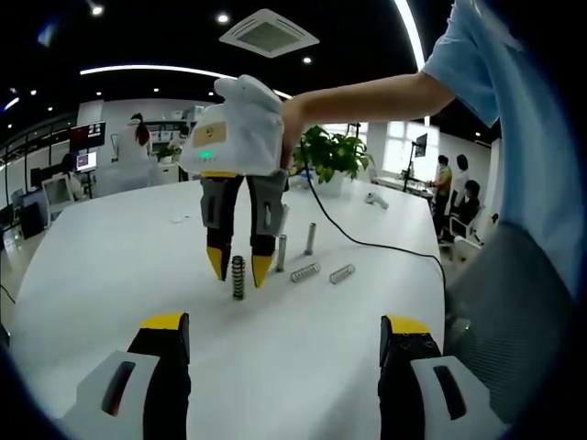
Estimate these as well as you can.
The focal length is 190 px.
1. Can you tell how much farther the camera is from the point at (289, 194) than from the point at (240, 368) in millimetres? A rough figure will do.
by 703 millimetres
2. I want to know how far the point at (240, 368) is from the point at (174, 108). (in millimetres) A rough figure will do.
About 6309 millimetres apart.
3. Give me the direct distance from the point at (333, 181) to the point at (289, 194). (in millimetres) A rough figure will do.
Around 216 millimetres, point to point.
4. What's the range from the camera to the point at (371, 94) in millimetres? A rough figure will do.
Roughly 176 millimetres.
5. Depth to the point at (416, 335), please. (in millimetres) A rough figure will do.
70 millimetres or so.
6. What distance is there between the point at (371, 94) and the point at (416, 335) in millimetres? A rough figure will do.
Around 241 millimetres, point to point.
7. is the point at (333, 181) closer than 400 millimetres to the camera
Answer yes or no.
No
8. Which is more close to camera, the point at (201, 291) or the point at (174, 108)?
That would be the point at (201, 291).
